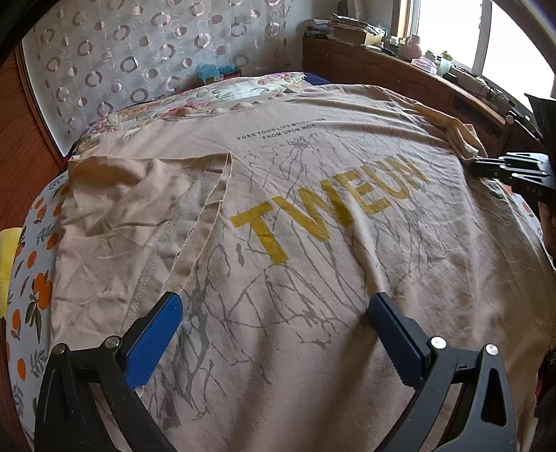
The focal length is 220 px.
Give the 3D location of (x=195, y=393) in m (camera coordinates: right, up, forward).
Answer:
(-0.039, -0.079, 0.078)

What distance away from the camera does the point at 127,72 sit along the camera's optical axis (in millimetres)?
1100

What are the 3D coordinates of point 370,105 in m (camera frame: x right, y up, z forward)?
(0.134, 0.175, 0.269)

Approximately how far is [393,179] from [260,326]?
154mm

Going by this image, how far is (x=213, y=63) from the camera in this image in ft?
4.68

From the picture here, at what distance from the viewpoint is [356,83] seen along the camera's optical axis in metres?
1.35

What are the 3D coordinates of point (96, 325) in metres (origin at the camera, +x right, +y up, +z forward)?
(-0.109, -0.058, 0.090)

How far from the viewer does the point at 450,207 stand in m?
0.15

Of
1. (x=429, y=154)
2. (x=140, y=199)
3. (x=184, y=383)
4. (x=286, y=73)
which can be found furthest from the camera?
(x=286, y=73)

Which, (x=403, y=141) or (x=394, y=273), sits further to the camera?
(x=403, y=141)

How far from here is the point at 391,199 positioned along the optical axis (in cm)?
15.4

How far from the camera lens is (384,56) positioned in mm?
1020

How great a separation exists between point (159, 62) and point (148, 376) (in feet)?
6.38

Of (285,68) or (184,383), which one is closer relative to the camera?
(184,383)

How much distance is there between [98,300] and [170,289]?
54 mm

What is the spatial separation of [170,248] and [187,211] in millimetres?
31

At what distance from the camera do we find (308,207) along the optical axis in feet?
0.49

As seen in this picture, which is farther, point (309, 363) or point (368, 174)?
point (368, 174)

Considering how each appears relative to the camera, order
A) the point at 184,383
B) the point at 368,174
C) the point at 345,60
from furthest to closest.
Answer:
the point at 345,60
the point at 368,174
the point at 184,383

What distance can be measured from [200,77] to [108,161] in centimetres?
170.9

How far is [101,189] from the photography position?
0.16 metres

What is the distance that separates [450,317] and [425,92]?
1400mm

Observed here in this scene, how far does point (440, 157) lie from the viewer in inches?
7.63
